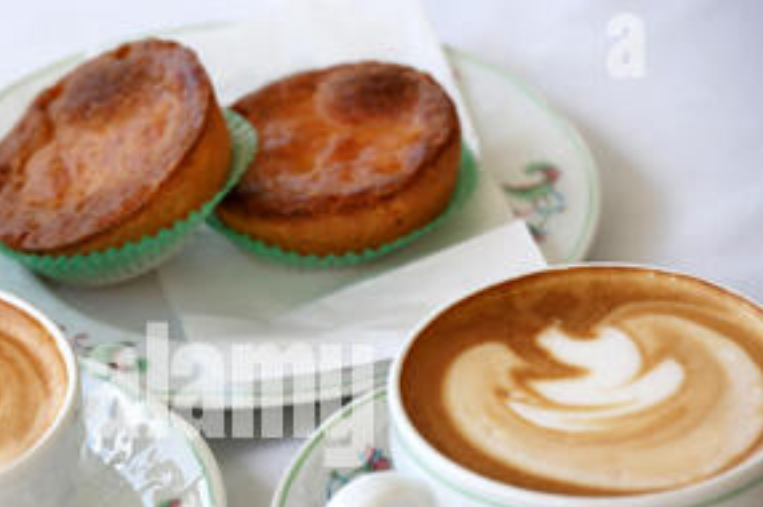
distance from the spot at <542, 4> to the baked pastry with golden crust at <108, 153> is roughly 19.1 centimeters
Depth-wise, of the baked pastry with golden crust at <108, 153> and the cappuccino cup at <588, 452>, the nearer is the cappuccino cup.
The nearer to the camera, of the milk foam swirl at <601, 385> and the paper baking cup at <145, 246>, is the milk foam swirl.
The z-distance from the camera to the white plate at <126, 308> is 61.1 centimeters.
As the crow flies, the milk foam swirl at <601, 385> to the paper baking cup at <145, 246> is 17.3 centimeters.
